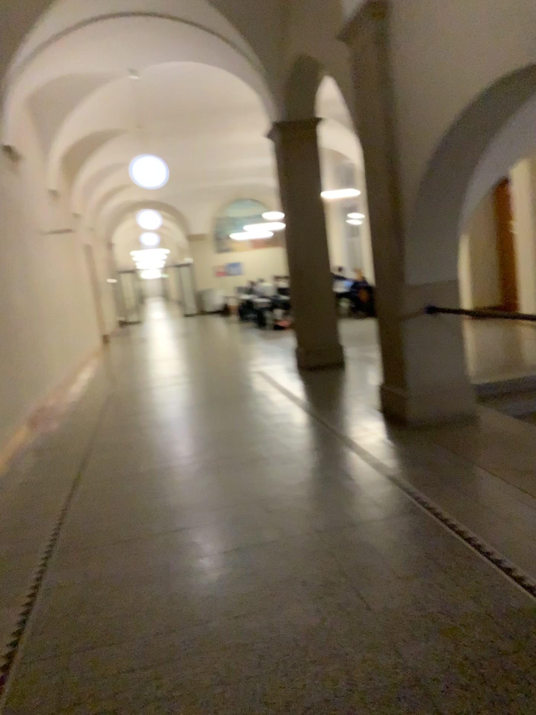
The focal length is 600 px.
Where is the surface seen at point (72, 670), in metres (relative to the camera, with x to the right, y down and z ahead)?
(-0.74, 1.22, 2.27)

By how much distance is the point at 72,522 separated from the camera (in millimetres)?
3727

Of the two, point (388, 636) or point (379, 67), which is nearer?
point (388, 636)

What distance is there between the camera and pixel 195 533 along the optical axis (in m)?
3.37

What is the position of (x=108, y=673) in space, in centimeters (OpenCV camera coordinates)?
(-59, 120, 223)

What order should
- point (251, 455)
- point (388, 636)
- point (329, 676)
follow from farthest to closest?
point (251, 455) > point (388, 636) > point (329, 676)

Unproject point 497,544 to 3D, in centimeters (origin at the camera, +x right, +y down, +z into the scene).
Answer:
(110, 93, 285)

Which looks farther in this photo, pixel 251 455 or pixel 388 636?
pixel 251 455

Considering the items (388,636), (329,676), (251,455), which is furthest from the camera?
(251,455)

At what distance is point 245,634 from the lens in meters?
2.38

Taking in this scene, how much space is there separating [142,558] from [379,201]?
11.0 ft

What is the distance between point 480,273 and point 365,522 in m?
2.53

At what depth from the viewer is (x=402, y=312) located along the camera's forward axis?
4.84 metres

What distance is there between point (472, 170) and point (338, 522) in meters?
2.73

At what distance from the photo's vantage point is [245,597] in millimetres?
2641

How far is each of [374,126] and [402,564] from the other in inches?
138

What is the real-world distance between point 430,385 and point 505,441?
2.63 feet

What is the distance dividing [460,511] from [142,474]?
233cm

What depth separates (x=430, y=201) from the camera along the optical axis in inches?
177

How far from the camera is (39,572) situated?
10.2 ft

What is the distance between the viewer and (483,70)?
349cm

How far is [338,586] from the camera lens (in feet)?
8.66
